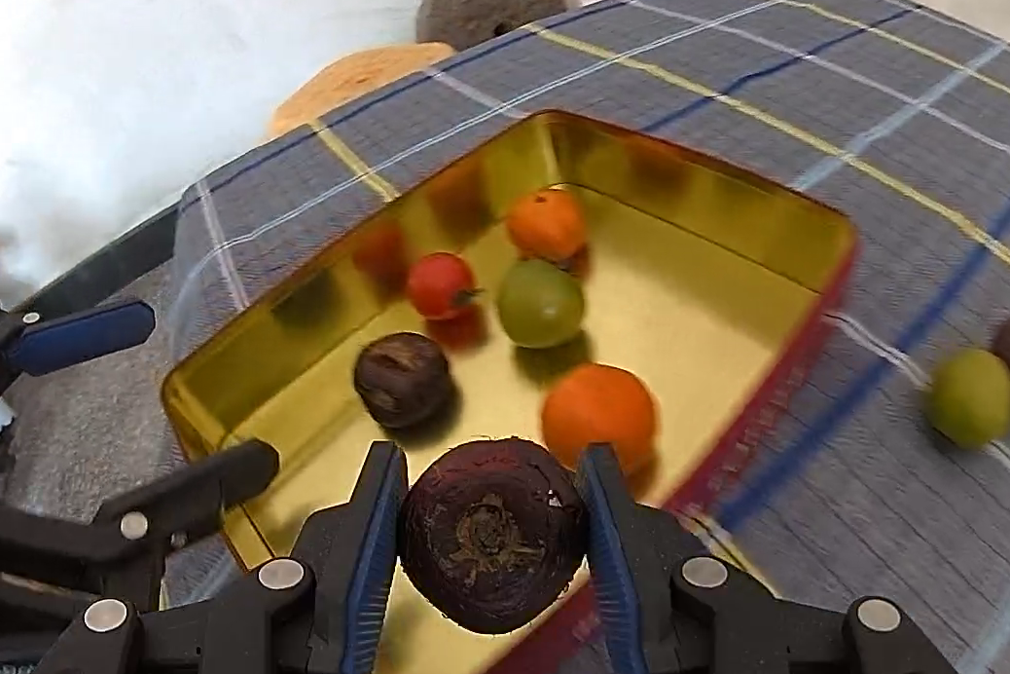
Moving your eyes downward from the top of the picture, which do you hit first: the dark brown fruit at (491, 526) or the red fruit at (443, 283)? Answer: the red fruit
If a lamp at the camera lit two equally pale objects, which would get more light, the green fruit at (540, 306) or the dark brown fruit at (491, 526)? Answer: the dark brown fruit
